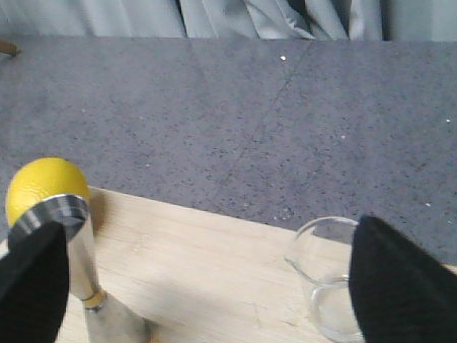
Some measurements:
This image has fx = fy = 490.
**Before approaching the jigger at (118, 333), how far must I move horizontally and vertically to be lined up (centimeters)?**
Slide 6.0 centimeters to the left and 16.7 centimeters down.

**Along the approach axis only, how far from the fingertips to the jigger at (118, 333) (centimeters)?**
Roughly 15.1 centimeters ahead of the tips.

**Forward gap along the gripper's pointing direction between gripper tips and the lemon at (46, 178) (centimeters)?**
I'd say 26.5 centimeters.

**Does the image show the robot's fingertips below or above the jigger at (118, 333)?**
The robot's fingertips appear above the jigger at (118, 333) in the image.

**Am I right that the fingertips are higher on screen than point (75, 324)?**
Yes.

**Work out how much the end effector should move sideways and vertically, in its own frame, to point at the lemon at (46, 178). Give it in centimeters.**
In the tool frame, pointing the fingers straight at the lemon at (46, 178) calls for a shift of 13.4 centimeters to the left and 11.6 centimeters down.

